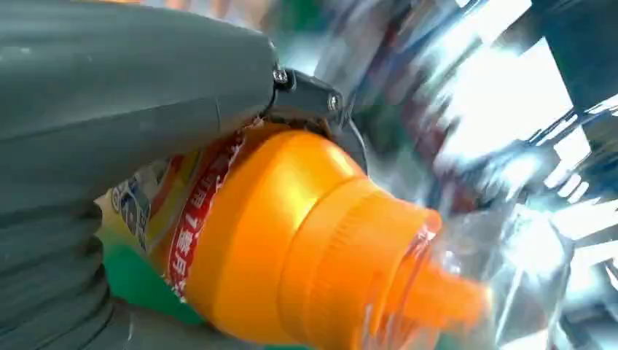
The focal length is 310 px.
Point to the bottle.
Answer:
(291, 241)

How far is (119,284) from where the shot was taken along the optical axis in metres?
0.302
